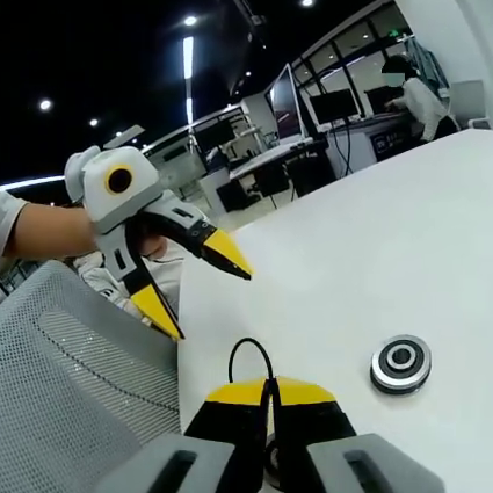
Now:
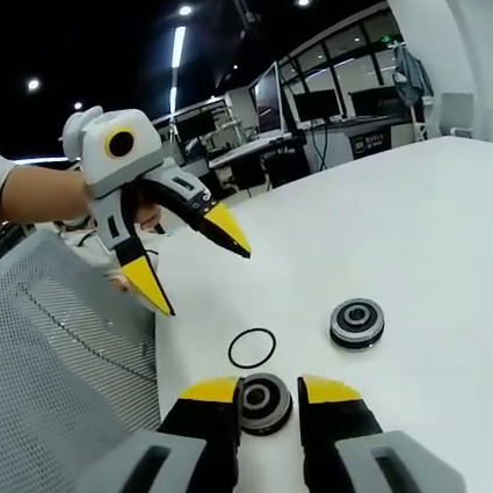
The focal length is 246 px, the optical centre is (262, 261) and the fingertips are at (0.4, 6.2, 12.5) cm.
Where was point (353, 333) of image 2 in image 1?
[398, 380]
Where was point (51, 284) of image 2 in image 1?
[64, 318]
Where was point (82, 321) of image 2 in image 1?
[99, 353]
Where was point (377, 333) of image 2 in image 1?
[424, 377]
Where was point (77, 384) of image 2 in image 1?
[97, 418]
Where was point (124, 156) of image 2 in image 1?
[124, 191]
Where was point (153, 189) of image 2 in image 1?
[155, 221]
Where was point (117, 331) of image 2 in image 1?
[135, 361]
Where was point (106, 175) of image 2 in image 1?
[108, 212]
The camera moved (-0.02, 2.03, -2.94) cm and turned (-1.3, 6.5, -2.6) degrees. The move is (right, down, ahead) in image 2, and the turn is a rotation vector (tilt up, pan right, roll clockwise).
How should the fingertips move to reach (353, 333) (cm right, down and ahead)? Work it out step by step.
In image 1: (398, 380)
Lens distortion: too large to triangulate
Estimated depth ≈ 16.2 cm
Right of the camera ≈ 6.4 cm
Down from the camera ≈ 5.1 cm
Offset = (right, down, depth) − fingertips = (6.4, 5.1, 16.2) − (0.4, 6.2, 12.5) = (6.0, -1.1, 3.7) cm
Between the fingers? no
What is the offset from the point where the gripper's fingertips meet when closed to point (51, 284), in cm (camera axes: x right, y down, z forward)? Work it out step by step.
In image 1: (64, 318)
Lens distortion: large, but it has little effect on this depth
Without the rotation = (64, 318) rotated by (1.3, -6.5, 2.6) degrees = (12, 307)
Shift in x = 12 − 51 = -39 px
Pixels from centre = 12 − 262 = -250 px
Depth = (focal length × move right − pixels from centre × move ahead) / shift = (246 × (-0.02) − (-250) × (-2.94)) / (-39) = (-4.92 − 735) / (-39) = -739.92 / (-39) = 19.0 cm
Right of the camera ≈ -22.6 cm
Down from the camera ≈ 2.5 cm
Offset = (right, down, depth) − fingertips = (-22.6, 2.5, 19.0) − (0.4, 6.2, 12.5) = (-23.0, -3.7, 6.5) cm
Between the fingers? no
